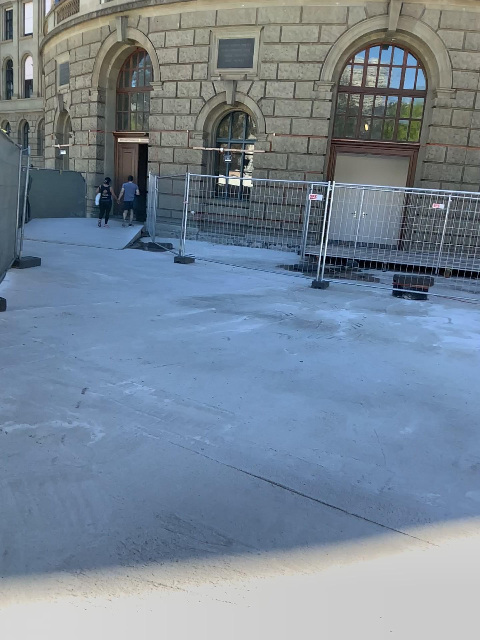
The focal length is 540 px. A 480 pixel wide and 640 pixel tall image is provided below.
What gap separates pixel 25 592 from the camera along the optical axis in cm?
182

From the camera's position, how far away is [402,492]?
2732mm

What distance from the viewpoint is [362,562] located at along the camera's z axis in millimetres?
2160

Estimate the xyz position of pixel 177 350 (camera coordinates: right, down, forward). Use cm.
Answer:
(-58, 29, 489)

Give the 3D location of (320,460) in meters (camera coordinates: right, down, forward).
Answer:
(0.44, 0.79, 3.00)

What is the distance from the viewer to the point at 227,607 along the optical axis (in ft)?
6.08

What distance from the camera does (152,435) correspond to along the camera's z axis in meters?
3.11

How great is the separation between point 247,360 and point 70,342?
1.59 m

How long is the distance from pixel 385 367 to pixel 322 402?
127cm

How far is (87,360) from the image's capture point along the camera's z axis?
14.3 ft

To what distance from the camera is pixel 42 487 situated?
8.09 feet

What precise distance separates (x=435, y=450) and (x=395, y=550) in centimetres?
117

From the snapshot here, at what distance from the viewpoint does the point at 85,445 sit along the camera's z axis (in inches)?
114

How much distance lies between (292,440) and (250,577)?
1265mm

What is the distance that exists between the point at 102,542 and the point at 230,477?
77cm

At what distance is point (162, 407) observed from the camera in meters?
3.55

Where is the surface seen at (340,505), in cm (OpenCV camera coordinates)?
(47, 89, 255)

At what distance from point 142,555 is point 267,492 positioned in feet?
2.41
